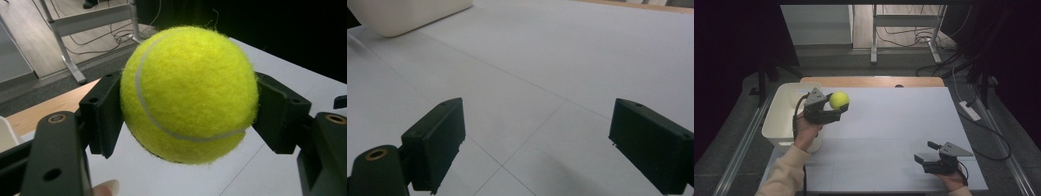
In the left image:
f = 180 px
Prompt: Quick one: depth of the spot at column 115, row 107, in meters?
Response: 0.092

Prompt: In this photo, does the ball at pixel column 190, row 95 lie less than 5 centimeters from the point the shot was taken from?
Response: no

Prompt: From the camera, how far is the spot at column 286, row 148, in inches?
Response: 3.3

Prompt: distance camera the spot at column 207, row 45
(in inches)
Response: 3.2

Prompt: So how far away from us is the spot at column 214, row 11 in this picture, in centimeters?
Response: 142.9

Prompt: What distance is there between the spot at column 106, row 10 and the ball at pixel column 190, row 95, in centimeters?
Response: 193.1

